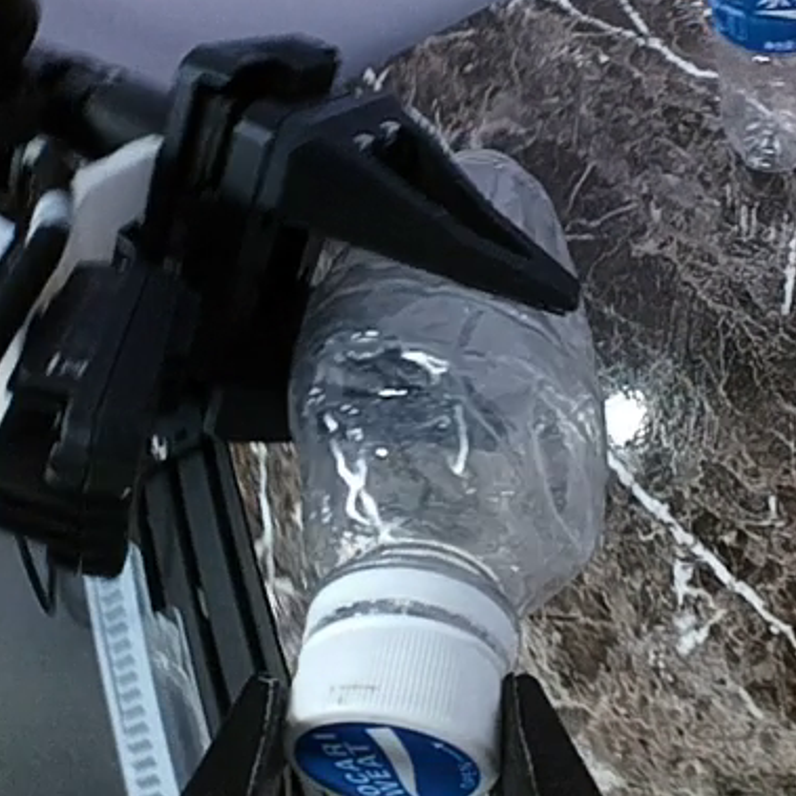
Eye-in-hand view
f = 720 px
What move in the plane at right angles to the fingers makes the tool tip face the white cap located at (x=406, y=656) head-on (cm)? Right 0.2 cm and up 1.8 cm.
